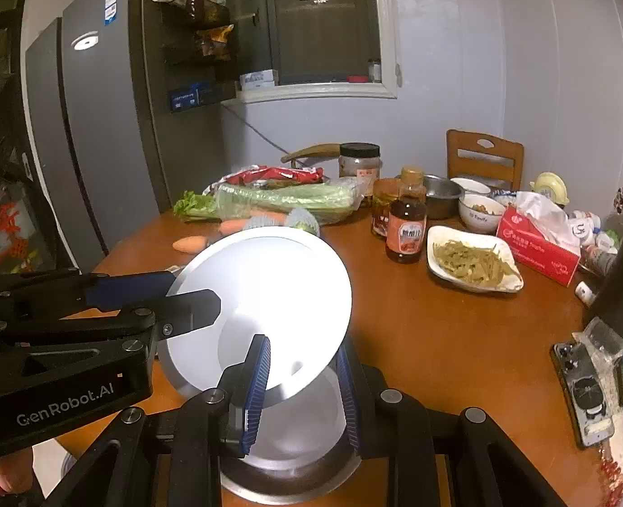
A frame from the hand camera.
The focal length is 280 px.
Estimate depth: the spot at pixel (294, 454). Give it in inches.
Approximately 6.4 in.
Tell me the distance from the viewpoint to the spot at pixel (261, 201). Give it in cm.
Roughly 52.0 cm.
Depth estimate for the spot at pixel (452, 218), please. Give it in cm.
About 56.7 cm from the camera.
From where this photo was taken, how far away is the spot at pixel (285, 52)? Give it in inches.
Roughly 46.9 in from the viewpoint.
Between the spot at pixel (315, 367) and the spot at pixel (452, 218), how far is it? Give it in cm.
Roughly 57.3 cm.
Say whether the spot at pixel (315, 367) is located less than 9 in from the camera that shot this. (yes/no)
Yes
